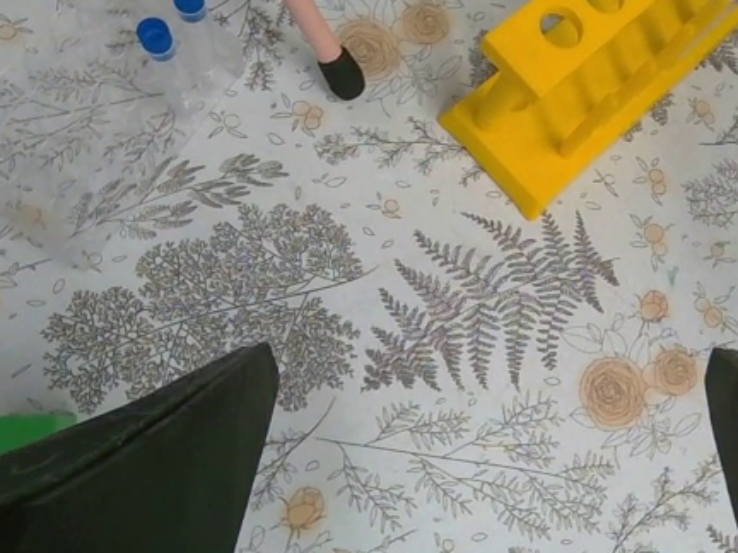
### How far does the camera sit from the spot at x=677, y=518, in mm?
379

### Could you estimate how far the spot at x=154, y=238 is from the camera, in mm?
387

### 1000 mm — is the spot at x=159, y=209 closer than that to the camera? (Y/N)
Y

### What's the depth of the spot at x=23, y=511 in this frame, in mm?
78

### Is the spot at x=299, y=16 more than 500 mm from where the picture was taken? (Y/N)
N

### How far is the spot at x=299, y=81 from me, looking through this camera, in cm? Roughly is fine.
41

